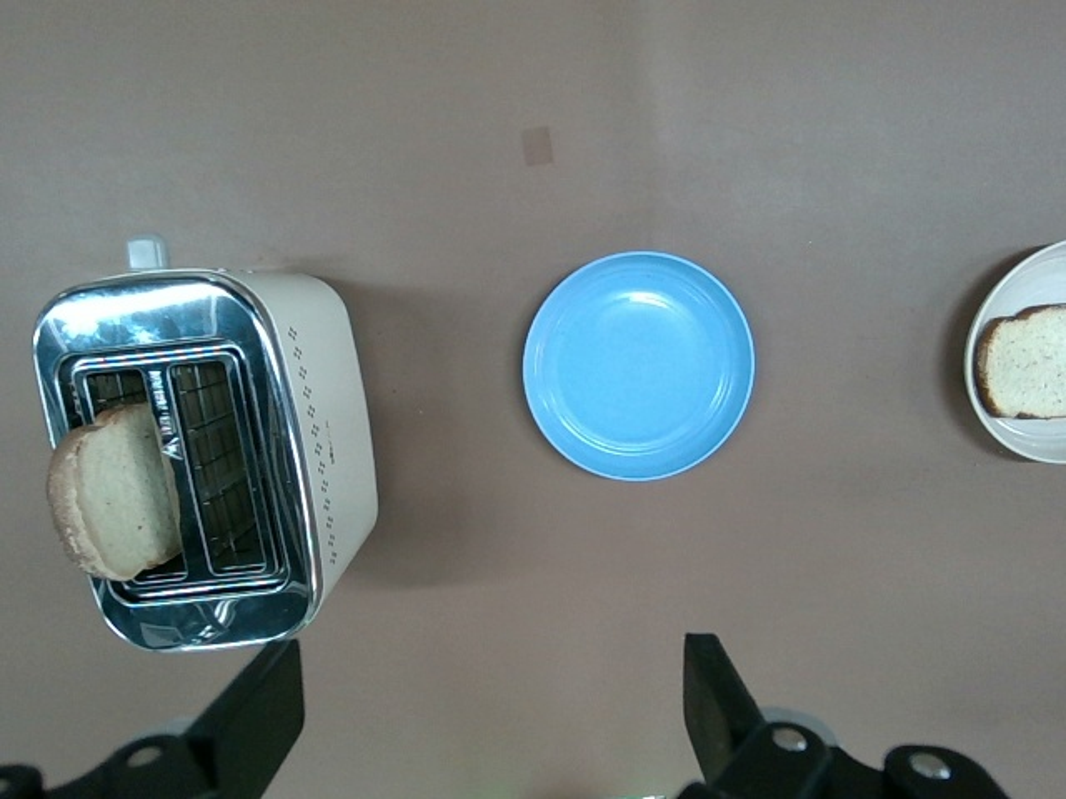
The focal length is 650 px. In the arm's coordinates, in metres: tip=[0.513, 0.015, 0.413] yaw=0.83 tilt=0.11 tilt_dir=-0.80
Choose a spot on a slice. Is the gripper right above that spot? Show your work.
Slice: pixel (112, 495)
Going straight down, the gripper lands at: (529, 386)
Gap right in the picture ~ -0.247 m
Gap up in the picture ~ -0.029 m
Picture right, in the arm's axes = (cos(yaw), sin(yaw)) = (cos(0.83), sin(0.83)) = (0.675, 0.738)
Picture up, in the arm's axes = (-sin(yaw), cos(yaw)) = (-0.738, 0.675)
Move = gap right * picture right + gap up * picture up = -0.247 * (0.675, 0.738) + (-0.029) * (-0.738, 0.675) = (-0.145, -0.202) m
New position = tip + move = (0.513, 0.015) + (-0.145, -0.202) = (0.368, -0.187) m
Distance to move = sqrt((-0.145)**2 + (-0.202)**2) = 0.249 m
Lined up (within 0.02 m)? 0.249 >= 0.02, so no
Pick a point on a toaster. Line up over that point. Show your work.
Toaster: pixel (242, 362)
Going straight down, the gripper lands at: (529, 386)
Gap right in the picture ~ -0.171 m
Gap up in the picture ~ 0.046 m
Picture right, in the arm's axes = (cos(yaw), sin(yaw)) = (cos(0.83), sin(0.83)) = (0.675, 0.738)
Picture up, in the arm's axes = (-sin(yaw), cos(yaw)) = (-0.738, 0.675)
Move = gap right * picture right + gap up * picture up = -0.171 * (0.675, 0.738) + 0.046 * (-0.738, 0.675) = (-0.149, -0.095) m
New position = tip + move = (0.513, 0.015) + (-0.149, -0.095) = (0.364, -0.080) m
Distance to move = sqrt((-0.149)**2 + (-0.095)**2) = 0.177 m
Lined up before moving (within 0.02 m)? 0.177 >= 0.02, so no
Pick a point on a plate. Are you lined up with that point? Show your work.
Plate: pixel (638, 365)
Going straight down, the gripper lands at: (529, 386)
Gap right in the picture ~ 0.095 m
Gap up in the picture ~ 0.013 m
Picture right, in the arm's axes = (cos(yaw), sin(yaw)) = (cos(0.83), sin(0.83)) = (0.675, 0.738)
Picture up, in the arm's axes = (-sin(yaw), cos(yaw)) = (-0.738, 0.675)
Move = gap right * picture right + gap up * picture up = 0.095 * (0.675, 0.738) + 0.013 * (-0.738, 0.675) = (0.055, 0.079) m
New position = tip + move = (0.513, 0.015) + (0.055, 0.079) = (0.568, 0.094) m
Distance to move = sqrt(0.055**2 + 0.079**2) = 0.096 m
Lined up (within 0.02 m)? 0.096 >= 0.02, so no
